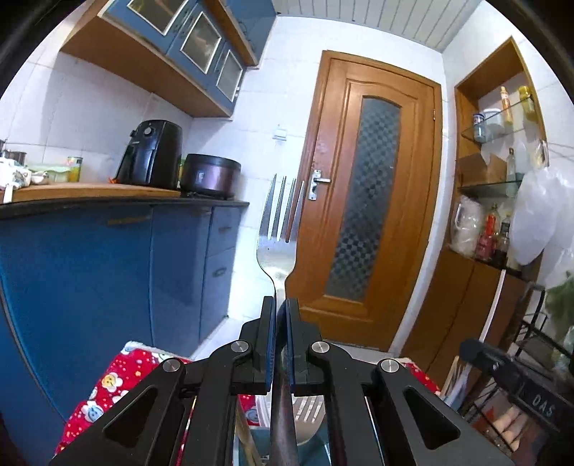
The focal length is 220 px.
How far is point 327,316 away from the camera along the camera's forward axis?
1.341 metres

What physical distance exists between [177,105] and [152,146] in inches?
24.13

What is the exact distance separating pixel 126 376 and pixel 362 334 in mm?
1395

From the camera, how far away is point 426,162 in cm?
109.0

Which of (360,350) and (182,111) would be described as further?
(360,350)

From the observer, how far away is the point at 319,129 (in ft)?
3.835

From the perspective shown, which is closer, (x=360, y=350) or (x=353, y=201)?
(x=353, y=201)

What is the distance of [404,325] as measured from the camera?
4.110 feet

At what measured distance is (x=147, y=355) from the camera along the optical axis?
10.99 inches

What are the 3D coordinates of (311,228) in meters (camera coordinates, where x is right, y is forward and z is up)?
(0.169, 1.275, 0.100)

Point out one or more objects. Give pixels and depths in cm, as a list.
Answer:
- brown door (373, 201): 120.2 cm
- steel fork (277, 256): 13.7 cm

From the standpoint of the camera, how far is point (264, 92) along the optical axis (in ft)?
3.853

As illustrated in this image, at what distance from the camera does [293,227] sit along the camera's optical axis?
0.147 metres

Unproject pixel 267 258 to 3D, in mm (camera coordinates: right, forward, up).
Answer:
(-9, 136, -8)

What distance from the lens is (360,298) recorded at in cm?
130.4

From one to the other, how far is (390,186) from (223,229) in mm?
975

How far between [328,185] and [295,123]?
0.436m
